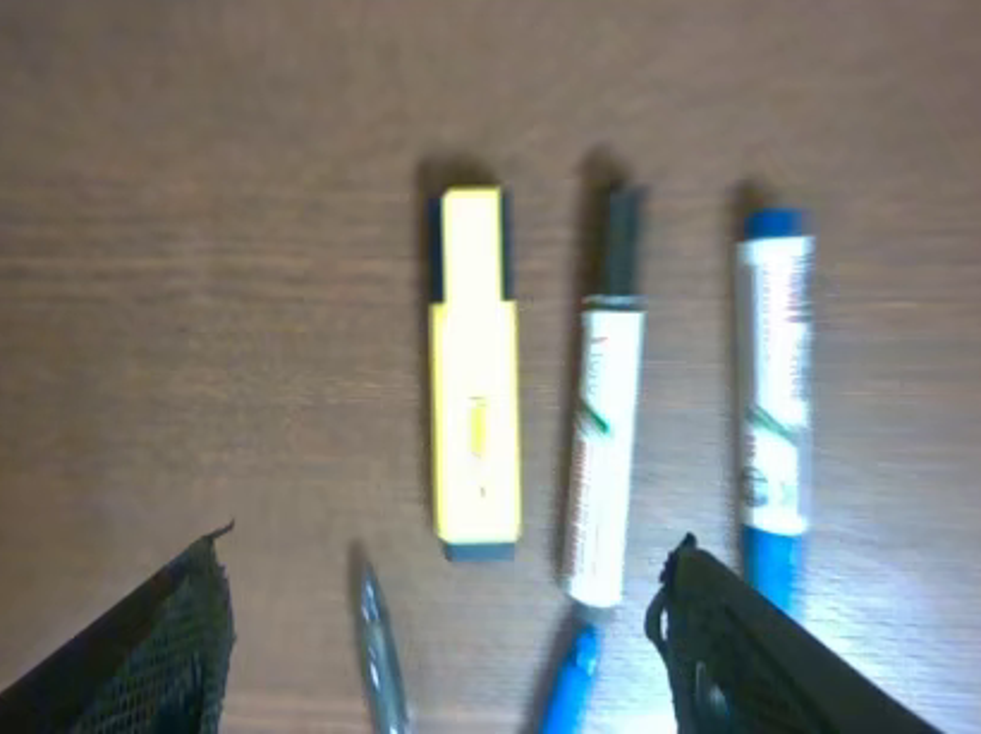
**Question:** how much left or right till im lined up with the marker located at (x=774, y=304)
Use cm. No need to be exact. Spell it out.
**Answer:** Right by ten centimetres

**Question:** Is the yellow highlighter less than 24 centimetres away from the gripper tips or not? (Y/N)
**Answer:** Y

**Question:** fingertips to the marker located at (x=774, y=304), forward component along the gripper's pointing direction only, in cm? No need to be exact. Spell it out.
**Answer:** Fifteen centimetres

